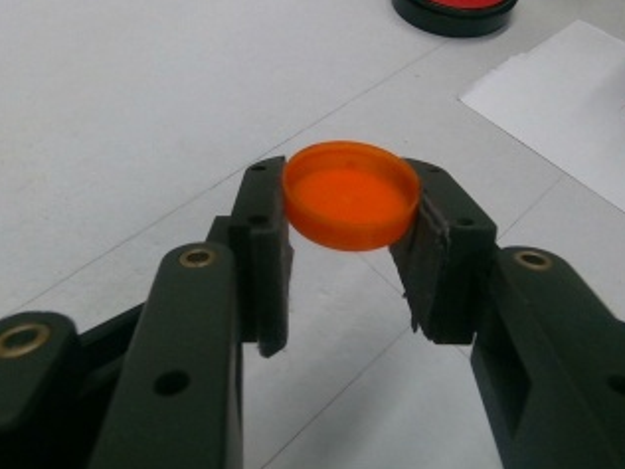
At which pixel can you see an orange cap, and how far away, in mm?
(349, 196), 81 mm

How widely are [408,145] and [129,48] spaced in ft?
0.49

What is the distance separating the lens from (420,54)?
22.4 cm

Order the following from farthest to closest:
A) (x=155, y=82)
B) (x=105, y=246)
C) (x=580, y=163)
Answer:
(x=155, y=82) > (x=580, y=163) > (x=105, y=246)

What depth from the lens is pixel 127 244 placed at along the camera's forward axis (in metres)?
0.16

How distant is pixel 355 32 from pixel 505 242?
0.462ft

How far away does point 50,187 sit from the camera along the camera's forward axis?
6.77 inches

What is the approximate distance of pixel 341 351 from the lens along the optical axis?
14.1 centimetres

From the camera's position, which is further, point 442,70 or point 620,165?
point 442,70

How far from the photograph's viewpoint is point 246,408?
13.0 centimetres

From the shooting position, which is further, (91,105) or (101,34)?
(101,34)

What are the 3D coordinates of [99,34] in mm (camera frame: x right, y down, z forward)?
(-112, -105, 225)

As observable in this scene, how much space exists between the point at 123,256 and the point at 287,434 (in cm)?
8.6

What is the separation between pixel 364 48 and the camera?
22.5 centimetres

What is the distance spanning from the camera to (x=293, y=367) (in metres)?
0.14

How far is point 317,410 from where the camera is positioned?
0.430ft

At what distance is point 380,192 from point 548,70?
191 millimetres

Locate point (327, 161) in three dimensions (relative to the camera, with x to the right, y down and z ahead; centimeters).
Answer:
(0.3, -1.5, 8.5)
